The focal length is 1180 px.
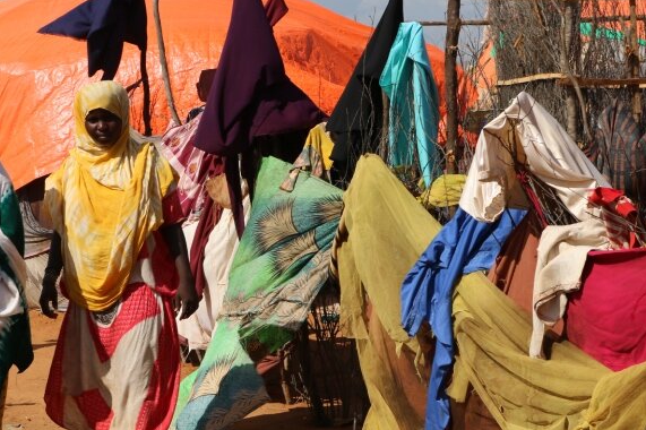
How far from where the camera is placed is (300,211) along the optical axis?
5650mm

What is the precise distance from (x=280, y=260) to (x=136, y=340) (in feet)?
2.89

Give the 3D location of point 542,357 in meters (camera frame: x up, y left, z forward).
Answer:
(-0.42, -0.65, 3.53)

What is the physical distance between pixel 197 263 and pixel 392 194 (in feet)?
9.99

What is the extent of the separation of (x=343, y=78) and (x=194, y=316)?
4209mm

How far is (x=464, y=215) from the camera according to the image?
3.90m

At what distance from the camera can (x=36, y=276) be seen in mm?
10155

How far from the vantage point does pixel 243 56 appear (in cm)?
615

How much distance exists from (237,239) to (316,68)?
412 cm

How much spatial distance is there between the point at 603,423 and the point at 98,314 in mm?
2657

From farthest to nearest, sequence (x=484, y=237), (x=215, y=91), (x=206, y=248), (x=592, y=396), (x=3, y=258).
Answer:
(x=206, y=248), (x=215, y=91), (x=3, y=258), (x=484, y=237), (x=592, y=396)

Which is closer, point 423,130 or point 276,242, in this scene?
point 276,242

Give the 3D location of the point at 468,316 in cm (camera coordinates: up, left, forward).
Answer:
(-32, -46, 369)

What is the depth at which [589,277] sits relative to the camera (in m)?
3.51

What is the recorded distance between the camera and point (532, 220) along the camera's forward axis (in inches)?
154

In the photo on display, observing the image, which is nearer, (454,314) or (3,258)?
(454,314)

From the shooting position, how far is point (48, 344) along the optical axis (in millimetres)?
9162

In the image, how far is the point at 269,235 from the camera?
569 cm

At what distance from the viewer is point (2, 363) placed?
4885mm

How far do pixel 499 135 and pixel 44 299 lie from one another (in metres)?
2.32

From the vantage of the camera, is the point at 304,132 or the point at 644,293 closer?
the point at 644,293

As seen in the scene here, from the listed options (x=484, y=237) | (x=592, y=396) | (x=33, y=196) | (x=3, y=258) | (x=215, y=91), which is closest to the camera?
(x=592, y=396)

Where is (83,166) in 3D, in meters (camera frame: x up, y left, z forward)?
(0.22, 1.08, 5.24)
